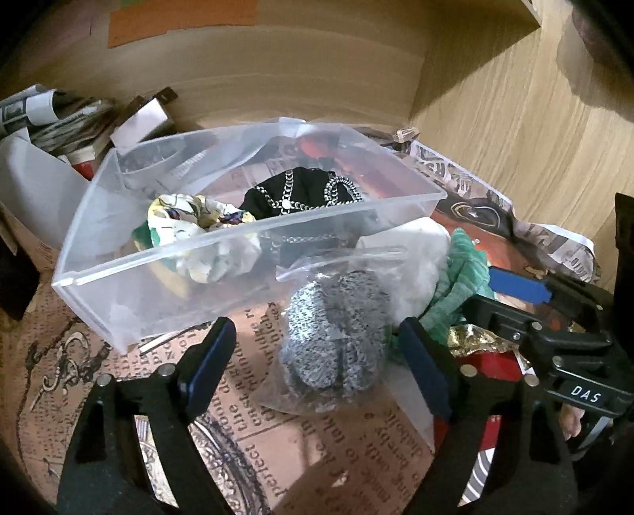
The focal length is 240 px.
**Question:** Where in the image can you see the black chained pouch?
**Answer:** <301, 190>

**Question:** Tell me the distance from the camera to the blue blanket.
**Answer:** I can't see the blue blanket here.

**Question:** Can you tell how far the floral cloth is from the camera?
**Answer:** I'd say 5.3 inches.

